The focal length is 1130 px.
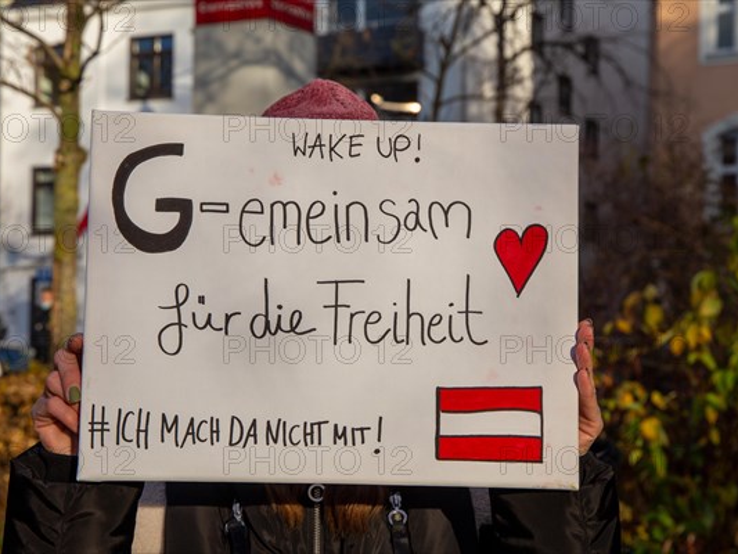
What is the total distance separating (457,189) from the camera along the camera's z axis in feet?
6.70

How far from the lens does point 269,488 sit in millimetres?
2114

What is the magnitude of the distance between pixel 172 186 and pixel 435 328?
1.76 ft

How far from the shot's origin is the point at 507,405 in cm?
201

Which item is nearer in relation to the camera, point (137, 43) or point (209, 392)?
point (209, 392)

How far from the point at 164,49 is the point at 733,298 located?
74.8 feet

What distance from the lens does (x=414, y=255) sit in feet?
6.67

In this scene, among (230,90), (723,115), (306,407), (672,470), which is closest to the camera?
(306,407)

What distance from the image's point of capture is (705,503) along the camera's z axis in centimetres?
419

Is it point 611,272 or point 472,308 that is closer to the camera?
point 472,308

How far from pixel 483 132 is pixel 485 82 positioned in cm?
1829

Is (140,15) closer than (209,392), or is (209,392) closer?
(209,392)

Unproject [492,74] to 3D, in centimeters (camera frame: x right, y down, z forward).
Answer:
(210, -345, 1930)

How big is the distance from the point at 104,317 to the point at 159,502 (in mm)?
401

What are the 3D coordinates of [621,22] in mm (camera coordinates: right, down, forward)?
(5088, -5130, 22907)

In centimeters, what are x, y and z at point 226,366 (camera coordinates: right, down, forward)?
(-25, 16, 202)

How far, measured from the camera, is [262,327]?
2026mm

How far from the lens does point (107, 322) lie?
1989 mm

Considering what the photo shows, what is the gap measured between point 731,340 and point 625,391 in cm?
48

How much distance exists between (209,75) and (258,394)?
24.7 feet

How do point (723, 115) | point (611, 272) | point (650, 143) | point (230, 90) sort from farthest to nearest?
point (723, 115)
point (650, 143)
point (611, 272)
point (230, 90)

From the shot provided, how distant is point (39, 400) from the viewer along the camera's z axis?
2.08 m

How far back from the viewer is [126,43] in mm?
26278
